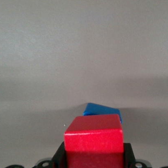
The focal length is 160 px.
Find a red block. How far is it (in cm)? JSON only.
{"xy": [94, 138], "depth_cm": 13.5}
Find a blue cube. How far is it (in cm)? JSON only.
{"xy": [102, 110], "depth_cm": 22.5}
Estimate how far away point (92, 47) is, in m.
0.225
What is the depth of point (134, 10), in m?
0.216
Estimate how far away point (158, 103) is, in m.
0.240
